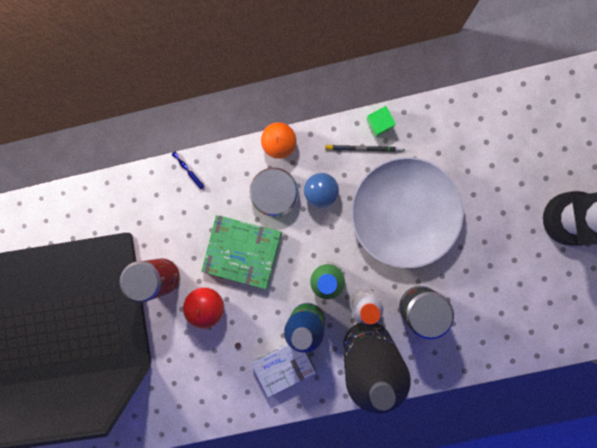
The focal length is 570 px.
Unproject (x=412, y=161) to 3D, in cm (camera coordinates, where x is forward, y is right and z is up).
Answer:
(96.6, 19.5, 10.6)

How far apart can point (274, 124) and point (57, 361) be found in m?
0.576

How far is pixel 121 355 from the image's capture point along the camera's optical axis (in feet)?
3.320

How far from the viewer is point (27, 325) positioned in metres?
1.024

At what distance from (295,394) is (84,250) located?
457 mm

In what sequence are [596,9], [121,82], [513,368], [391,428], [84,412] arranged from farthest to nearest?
1. [596,9]
2. [121,82]
3. [391,428]
4. [513,368]
5. [84,412]

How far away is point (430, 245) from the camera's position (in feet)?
3.209

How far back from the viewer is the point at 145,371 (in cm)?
98.3

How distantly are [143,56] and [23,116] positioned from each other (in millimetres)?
522

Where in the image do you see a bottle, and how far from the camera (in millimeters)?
[367, 306], 850 millimeters

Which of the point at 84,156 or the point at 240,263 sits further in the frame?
the point at 84,156

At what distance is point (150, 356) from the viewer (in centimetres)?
101.7

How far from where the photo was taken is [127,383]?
94.0cm

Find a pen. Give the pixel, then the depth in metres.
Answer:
(362, 147), 0.993 metres

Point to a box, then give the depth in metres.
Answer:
[241, 251], 0.991 metres

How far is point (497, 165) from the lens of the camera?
0.986 metres

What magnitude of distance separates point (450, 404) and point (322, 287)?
0.657 meters

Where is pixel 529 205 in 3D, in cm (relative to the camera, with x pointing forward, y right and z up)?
(98.2, 40.1, 3.2)

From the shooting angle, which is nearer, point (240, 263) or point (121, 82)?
point (240, 263)

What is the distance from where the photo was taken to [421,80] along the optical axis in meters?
1.907
